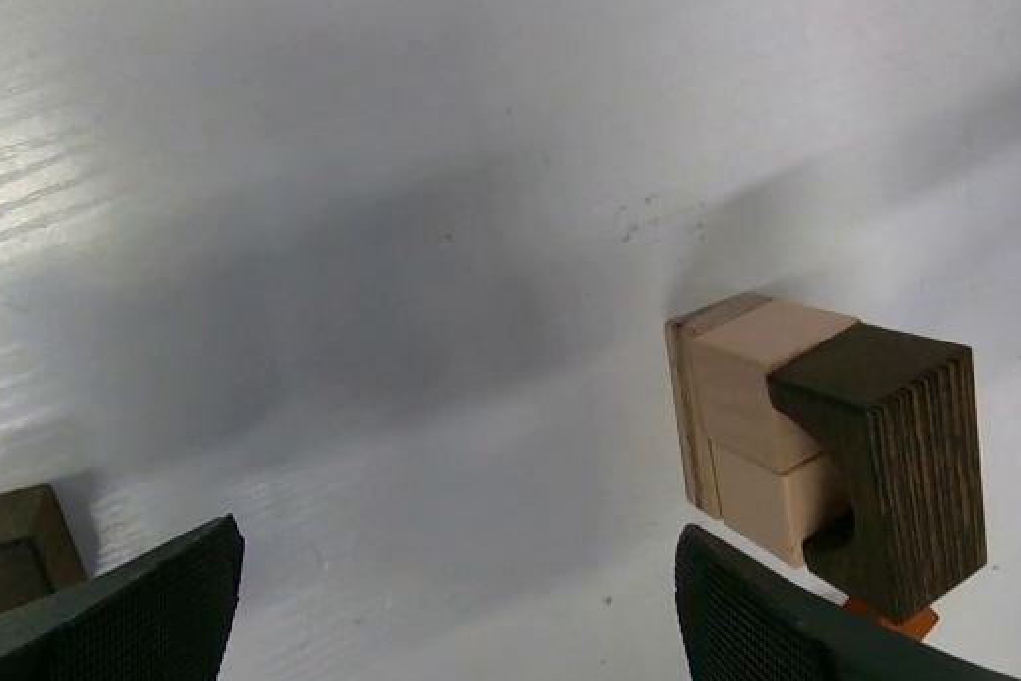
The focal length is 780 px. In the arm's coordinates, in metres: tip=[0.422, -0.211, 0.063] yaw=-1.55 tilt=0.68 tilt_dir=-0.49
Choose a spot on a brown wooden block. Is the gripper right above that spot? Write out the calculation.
Brown wooden block: pixel (774, 509)
Where the gripper would land: (386, 451)
Offset right in the picture ≈ 0.093 m
Offset up in the picture ≈ -0.014 m
Picture right, in the arm's axes = (cos(yaw), sin(yaw)) = (cos(-1.55), sin(-1.55)) = (0.021, -1.000)
Picture up, in the arm's axes = (-sin(yaw), cos(yaw)) = (1.000, 0.021)
Move = offset right × picture right + offset up × picture up = 0.093 × (0.021, -1.000) + (-0.014) × (1.000, 0.021) = (-0.012, -0.093) m
New position = tip + move = (0.422, -0.211) + (-0.012, -0.093) = (0.410, -0.304) m
Distance to move = √((-0.012)² + (-0.093)²) = 0.094 m
Lined up (within 0.02 m)? 0.094 ≥ 0.02, so no
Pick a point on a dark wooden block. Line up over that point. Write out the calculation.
Dark wooden block: pixel (885, 396)
Where the gripper would land: (386, 451)
Offset right in the picture ≈ 0.086 m
Offset up in the picture ≈ 0.024 m
Picture right, in the arm's axes = (cos(yaw), sin(yaw)) = (cos(-1.55), sin(-1.55)) = (0.021, -1.000)
Picture up, in the arm's axes = (-sin(yaw), cos(yaw)) = (1.000, 0.021)
Move = offset right × picture right + offset up × picture up = 0.086 × (0.021, -1.000) + 0.024 × (1.000, 0.021) = (0.026, -0.085) m
New position = tip + move = (0.422, -0.211) + (0.026, -0.085) = (0.448, -0.296) m
Distance to move = √(0.026² + (-0.085)²) = 0.089 m
Lined up already (within 0.02 m)? 0.089 ≥ 0.02, so no
